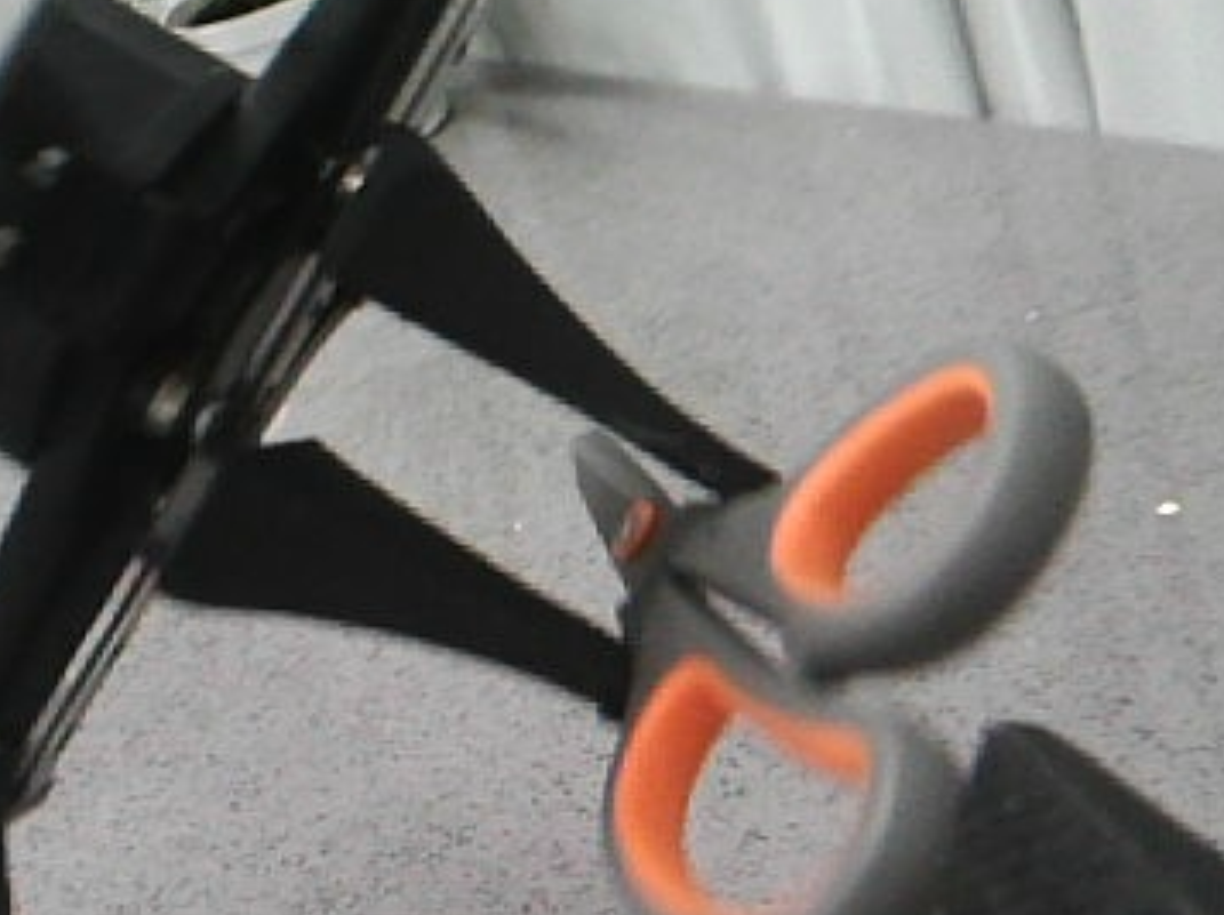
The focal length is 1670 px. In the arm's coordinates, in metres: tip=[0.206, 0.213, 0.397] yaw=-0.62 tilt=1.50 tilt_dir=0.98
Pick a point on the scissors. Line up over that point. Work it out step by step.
Scissors: pixel (769, 550)
Going straight down, the gripper lands: below the picture
Offset right in the picture ≈ 0.024 m
Offset up in the picture ≈ 0.091 m
Picture right, in the arm's axes = (cos(yaw), sin(yaw)) = (cos(-0.62), sin(-0.62)) = (0.814, -0.581)
Picture up, in the arm's axes = (-sin(yaw), cos(yaw)) = (0.581, 0.814)
Move = offset right · picture right + offset up · picture up = 0.024 · (0.814, -0.581) + 0.091 · (0.581, 0.814) = (0.072, 0.060) m
New position = tip + move = (0.206, 0.213) + (0.072, 0.060) = (0.278, 0.273) m
Distance to move = √(0.072² + 0.060²) = 0.094 m
Lined up already (within 0.02 m)? 0.094 ≥ 0.02, so no
